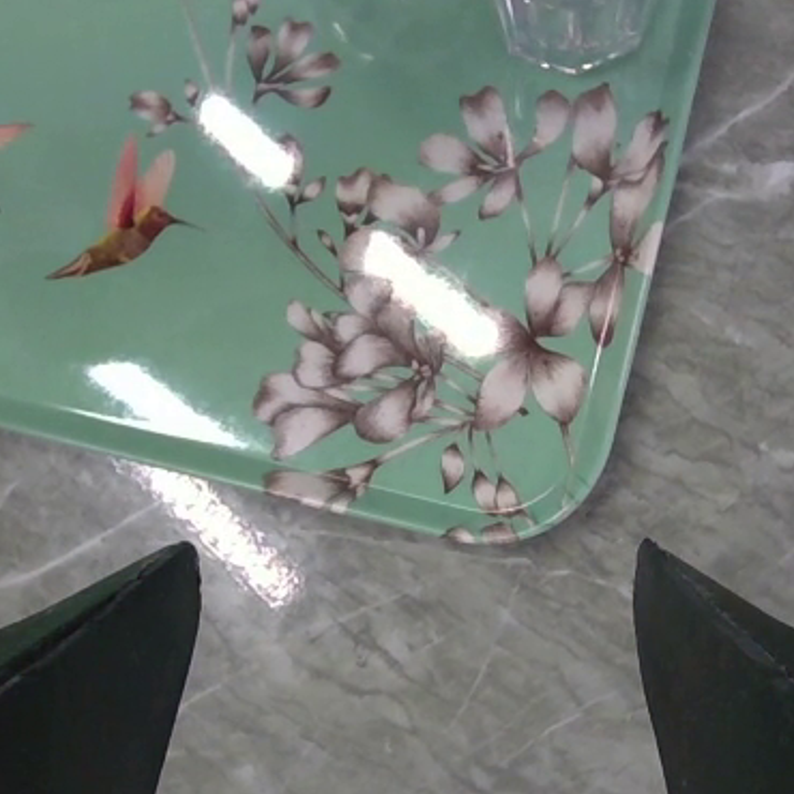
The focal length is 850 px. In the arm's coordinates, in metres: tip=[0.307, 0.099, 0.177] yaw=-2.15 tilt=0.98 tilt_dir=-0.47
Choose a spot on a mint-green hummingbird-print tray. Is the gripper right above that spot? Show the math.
Mint-green hummingbird-print tray: pixel (245, 219)
Going straight down, the gripper lands at: (502, 556)
Offset right in the picture ~ -0.101 m
Offset up in the picture ~ 0.132 m
Picture right, in the arm's axes = (cos(yaw), sin(yaw)) = (cos(-2.15), sin(-2.15)) = (-0.547, -0.837)
Picture up, in the arm's axes = (-sin(yaw), cos(yaw)) = (0.837, -0.547)
Move = offset right * picture right + offset up * picture up = -0.101 * (-0.547, -0.837) + 0.132 * (0.837, -0.547) = (0.166, 0.012) m
Goal = tip + move = (0.307, 0.099) + (0.166, 0.012) = (0.473, 0.111) m
Distance to move = sqrt(0.166**2 + 0.012**2) = 0.166 m
Lined up (within 0.02 m)? 0.166 >= 0.02, so no
